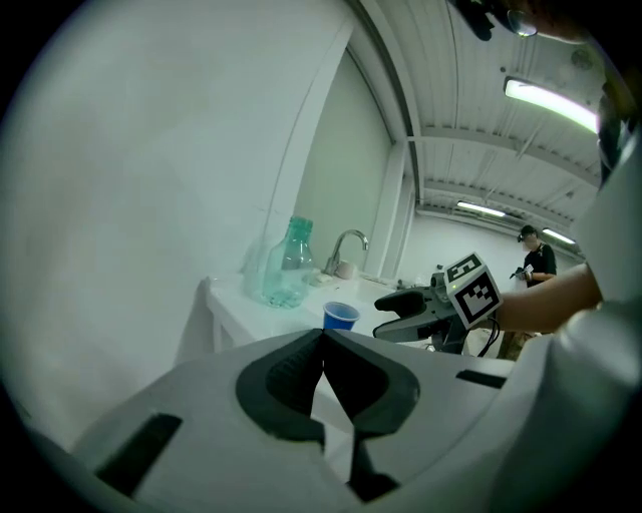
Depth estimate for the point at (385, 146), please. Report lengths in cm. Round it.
163 cm

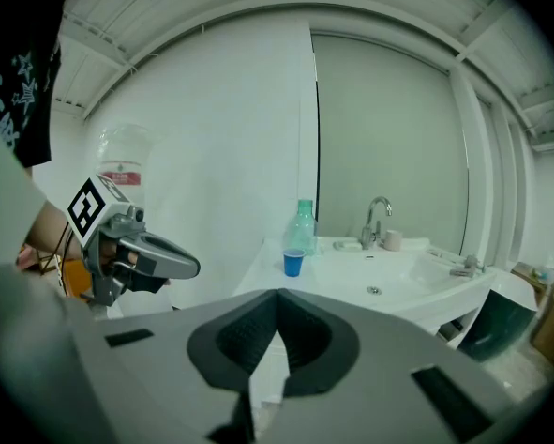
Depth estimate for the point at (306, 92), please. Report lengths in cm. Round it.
60 cm

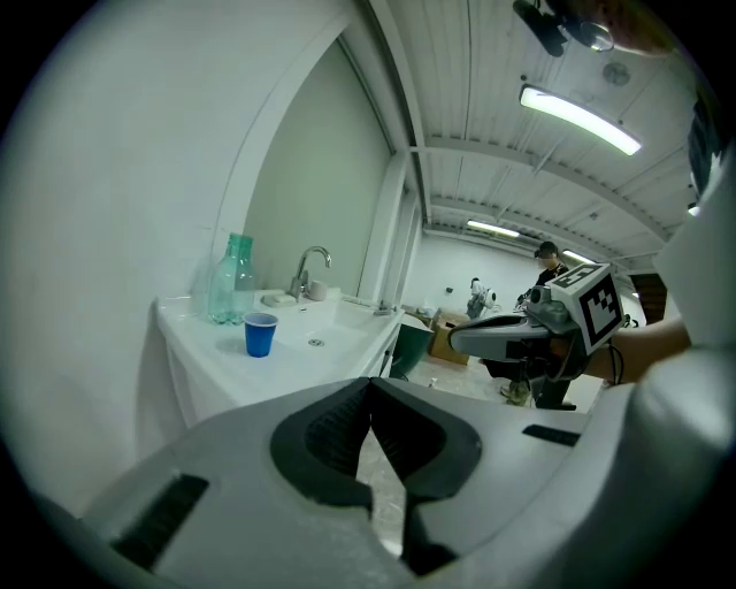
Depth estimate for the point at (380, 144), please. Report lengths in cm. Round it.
157 cm

